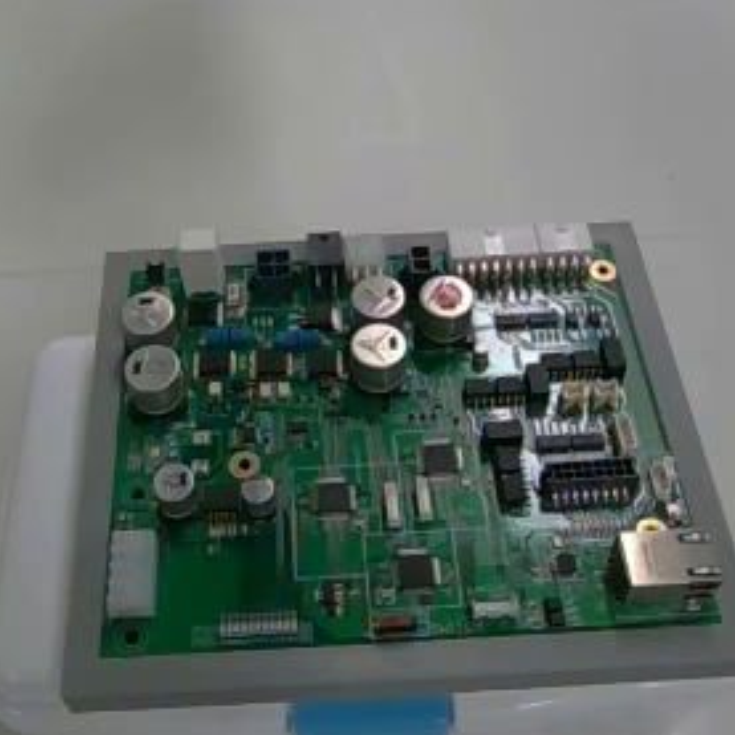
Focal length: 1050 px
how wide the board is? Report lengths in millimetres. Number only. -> 169
